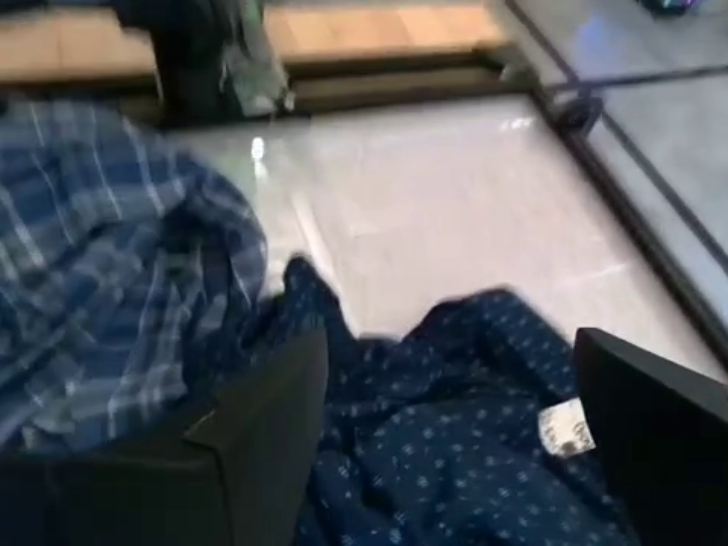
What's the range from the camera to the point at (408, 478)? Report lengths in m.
0.283m.
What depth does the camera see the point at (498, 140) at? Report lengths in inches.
20.6in.
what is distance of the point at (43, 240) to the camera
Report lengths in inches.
12.9in.
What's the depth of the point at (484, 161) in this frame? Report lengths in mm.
503mm.
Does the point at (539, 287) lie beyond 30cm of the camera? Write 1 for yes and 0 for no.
1
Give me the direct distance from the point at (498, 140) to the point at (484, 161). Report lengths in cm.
4.1cm.
